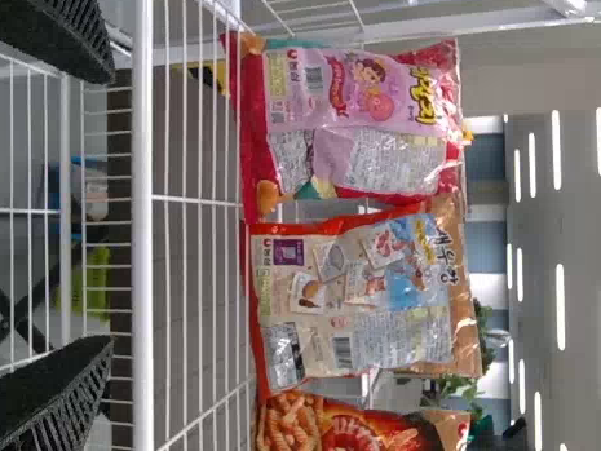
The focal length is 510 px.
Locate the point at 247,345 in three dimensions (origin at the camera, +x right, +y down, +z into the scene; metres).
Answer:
(-0.051, 0.115, 0.493)

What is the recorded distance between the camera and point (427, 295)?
469 mm

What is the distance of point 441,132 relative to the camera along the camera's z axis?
48.4cm

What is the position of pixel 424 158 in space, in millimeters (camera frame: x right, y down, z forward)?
(120, -65, 485)

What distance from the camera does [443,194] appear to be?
487mm

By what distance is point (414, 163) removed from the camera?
484 mm

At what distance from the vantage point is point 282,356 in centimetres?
48.1

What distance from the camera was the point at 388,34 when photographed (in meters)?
0.516

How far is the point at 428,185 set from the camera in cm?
48.9

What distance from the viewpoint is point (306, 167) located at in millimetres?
467

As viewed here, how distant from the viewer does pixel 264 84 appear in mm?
458

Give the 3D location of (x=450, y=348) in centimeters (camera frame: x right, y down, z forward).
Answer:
(14.0, 11.4, 47.3)
